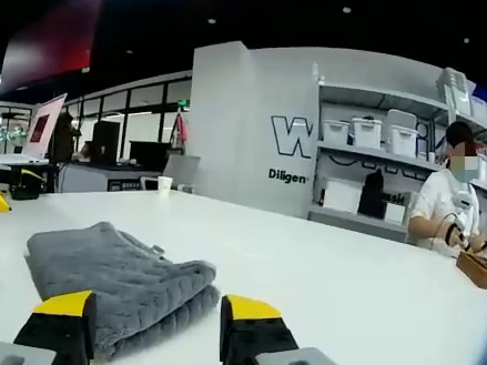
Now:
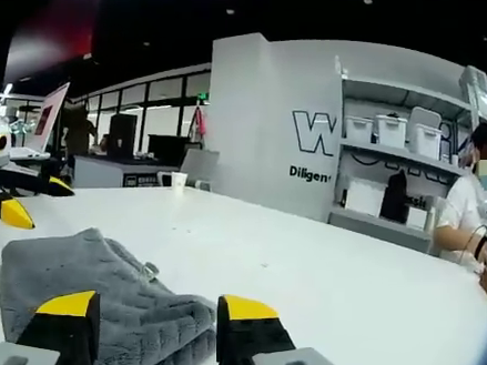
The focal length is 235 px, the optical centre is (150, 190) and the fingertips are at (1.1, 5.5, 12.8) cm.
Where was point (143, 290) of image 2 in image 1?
[156, 263]
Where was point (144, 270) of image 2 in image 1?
[152, 251]
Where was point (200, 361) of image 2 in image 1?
[205, 312]
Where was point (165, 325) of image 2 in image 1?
[181, 279]
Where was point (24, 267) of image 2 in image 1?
[54, 252]
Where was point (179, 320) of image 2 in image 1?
[190, 275]
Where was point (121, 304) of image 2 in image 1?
[141, 273]
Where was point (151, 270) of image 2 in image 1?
[157, 251]
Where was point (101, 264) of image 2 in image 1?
[116, 248]
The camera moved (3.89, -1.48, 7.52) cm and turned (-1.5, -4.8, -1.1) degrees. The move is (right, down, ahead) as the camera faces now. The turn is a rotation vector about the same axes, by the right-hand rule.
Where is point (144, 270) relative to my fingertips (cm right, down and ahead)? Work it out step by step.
Same point in image 1: (152, 251)
Lens distortion: small
Without the rotation = (152, 251) rotated by (1.5, 4.8, 1.1) degrees = (171, 245)
Shift in x = 171 - 144 = 27 px
Pixels from centre = 171 - 150 = 21 px
Depth = (focal length * move right - pixels from centre * move ahead) / shift = (235 * 3.89 - 21 * 7.52) / 27 = (914.15 - 157.92) / 27 = 756.23 / 27 = 28.0 cm
Right of the camera: about -0.8 cm
Down from the camera: about 9.9 cm
Offset = (right, down, depth) - fingertips = (-0.8, 9.9, 28.0) - (1.1, 5.5, 12.8) = (-1.9, 4.4, 15.2) cm
Is that point where the fingertips would close? no
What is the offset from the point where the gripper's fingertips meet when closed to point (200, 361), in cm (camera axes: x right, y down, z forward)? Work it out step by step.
Same point in image 1: (205, 312)
Lens distortion: too large to triangulate
Estimated depth: about 16.2 cm
Right of the camera: about 4.3 cm
Down from the camera: about 14.9 cm
Offset = (right, down, depth) - fingertips = (4.3, 14.9, 16.2) - (1.1, 5.5, 12.8) = (3.2, 9.4, 3.4) cm
Is that point where the fingertips would close? no
